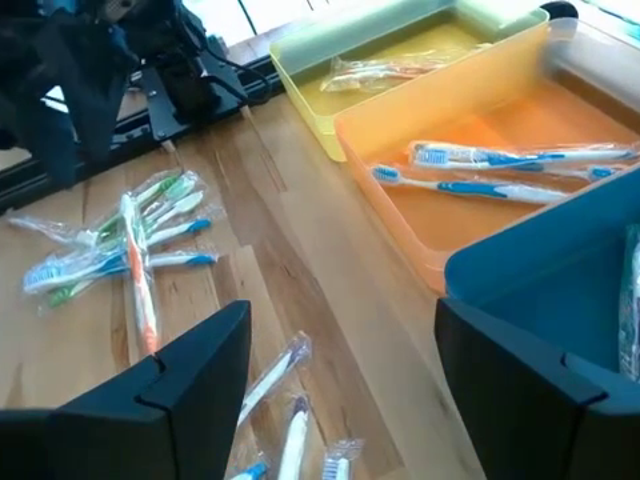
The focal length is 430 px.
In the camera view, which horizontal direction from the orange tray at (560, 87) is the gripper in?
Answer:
left
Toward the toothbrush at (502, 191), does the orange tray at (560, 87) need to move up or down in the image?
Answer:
down
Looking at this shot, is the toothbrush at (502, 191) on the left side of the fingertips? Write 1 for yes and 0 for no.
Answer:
0
